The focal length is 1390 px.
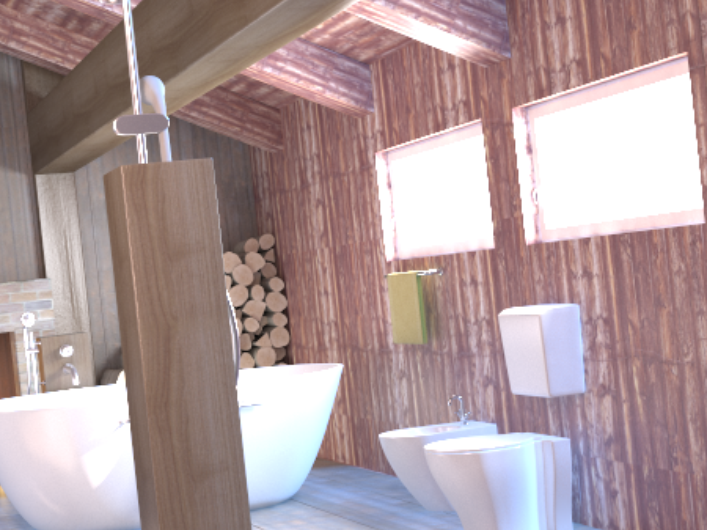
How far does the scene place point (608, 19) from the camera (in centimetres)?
531

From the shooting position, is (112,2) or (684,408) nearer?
(112,2)

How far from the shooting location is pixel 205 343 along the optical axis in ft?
12.3

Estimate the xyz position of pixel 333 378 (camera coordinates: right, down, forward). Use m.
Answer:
(-0.10, 0.57, 7.08)

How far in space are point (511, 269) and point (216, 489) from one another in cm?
273

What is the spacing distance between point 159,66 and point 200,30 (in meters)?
0.63

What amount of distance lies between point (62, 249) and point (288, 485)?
282 cm

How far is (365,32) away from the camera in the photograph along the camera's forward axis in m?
6.95

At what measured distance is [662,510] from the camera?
17.3 ft

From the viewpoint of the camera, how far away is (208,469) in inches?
147

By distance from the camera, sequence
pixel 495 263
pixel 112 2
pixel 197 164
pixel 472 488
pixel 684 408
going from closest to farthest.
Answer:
pixel 197 164 < pixel 112 2 < pixel 684 408 < pixel 472 488 < pixel 495 263

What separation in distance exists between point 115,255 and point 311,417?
3205 millimetres

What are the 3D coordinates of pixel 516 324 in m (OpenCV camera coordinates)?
(0.66, 0.25, 5.82)

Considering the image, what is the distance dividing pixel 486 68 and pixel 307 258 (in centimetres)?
271

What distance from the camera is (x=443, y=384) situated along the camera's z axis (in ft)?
22.9

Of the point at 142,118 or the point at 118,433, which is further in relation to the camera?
the point at 118,433

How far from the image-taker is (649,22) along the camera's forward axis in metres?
5.07

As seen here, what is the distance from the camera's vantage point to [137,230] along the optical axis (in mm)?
3700

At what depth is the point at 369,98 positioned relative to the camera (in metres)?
7.45

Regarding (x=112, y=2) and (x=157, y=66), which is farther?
(x=157, y=66)

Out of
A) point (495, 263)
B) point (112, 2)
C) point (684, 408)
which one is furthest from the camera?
point (495, 263)

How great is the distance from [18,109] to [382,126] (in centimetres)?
286

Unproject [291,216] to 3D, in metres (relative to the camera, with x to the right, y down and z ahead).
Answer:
(-0.40, -0.31, 8.88)
